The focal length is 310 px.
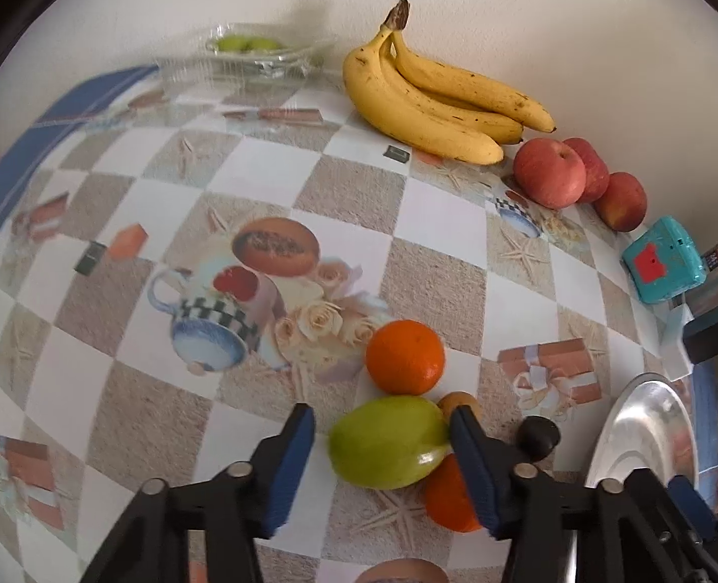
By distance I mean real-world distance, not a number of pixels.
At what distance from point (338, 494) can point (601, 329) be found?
234mm

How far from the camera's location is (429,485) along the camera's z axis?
4.41 inches

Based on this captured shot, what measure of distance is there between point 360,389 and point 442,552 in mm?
97

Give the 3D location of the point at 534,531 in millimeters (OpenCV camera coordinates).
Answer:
(36, 49, 42)

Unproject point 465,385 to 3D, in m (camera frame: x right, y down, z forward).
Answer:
(0.057, 0.050, 0.154)

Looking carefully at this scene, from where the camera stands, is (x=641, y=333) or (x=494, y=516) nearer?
(x=494, y=516)

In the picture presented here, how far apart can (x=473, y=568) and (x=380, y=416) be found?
0.110m

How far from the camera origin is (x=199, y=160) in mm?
195

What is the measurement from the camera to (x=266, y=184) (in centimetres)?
19.3

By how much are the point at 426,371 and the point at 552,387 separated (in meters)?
0.105

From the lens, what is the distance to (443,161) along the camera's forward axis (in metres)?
0.248

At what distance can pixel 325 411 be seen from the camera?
0.446 feet

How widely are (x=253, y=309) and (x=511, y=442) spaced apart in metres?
0.159

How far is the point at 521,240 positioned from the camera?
0.217 m

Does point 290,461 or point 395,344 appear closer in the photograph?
point 290,461

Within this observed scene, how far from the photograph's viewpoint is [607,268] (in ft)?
0.785

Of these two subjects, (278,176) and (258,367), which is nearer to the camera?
(258,367)

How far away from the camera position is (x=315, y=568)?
0.097m

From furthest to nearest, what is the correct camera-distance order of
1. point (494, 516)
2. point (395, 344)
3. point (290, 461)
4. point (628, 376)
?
point (628, 376)
point (395, 344)
point (290, 461)
point (494, 516)

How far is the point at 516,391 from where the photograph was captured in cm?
15.8

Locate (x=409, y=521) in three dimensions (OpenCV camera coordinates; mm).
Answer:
(23, 109, 115)

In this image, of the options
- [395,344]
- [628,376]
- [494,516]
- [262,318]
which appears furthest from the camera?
[628,376]

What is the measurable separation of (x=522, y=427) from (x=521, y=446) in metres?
0.011
